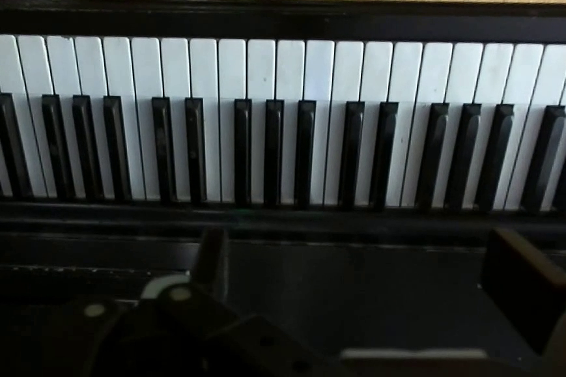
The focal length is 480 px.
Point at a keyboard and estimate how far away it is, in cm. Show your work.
Location: (378, 106)
Edge pixels: (257, 207), (261, 1)
Size in pixels = √((261 - 257)² + (207 - 1)²) = 206 px
True size ≈ 17.9 cm
Distance from the camera = focal length · true size / size in pixels = 480 · 17.9 / 206 = 41.7 cm
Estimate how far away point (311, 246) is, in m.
0.41
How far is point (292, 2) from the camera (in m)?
0.42
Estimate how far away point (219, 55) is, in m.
0.39
